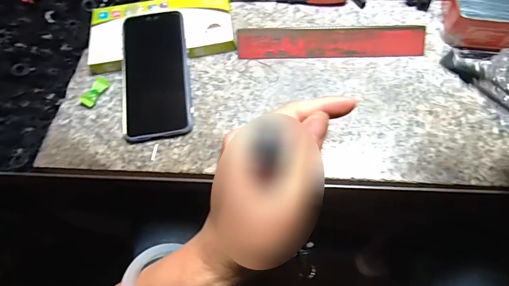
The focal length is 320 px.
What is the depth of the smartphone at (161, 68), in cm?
36.8
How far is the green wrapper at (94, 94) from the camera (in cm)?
38.2
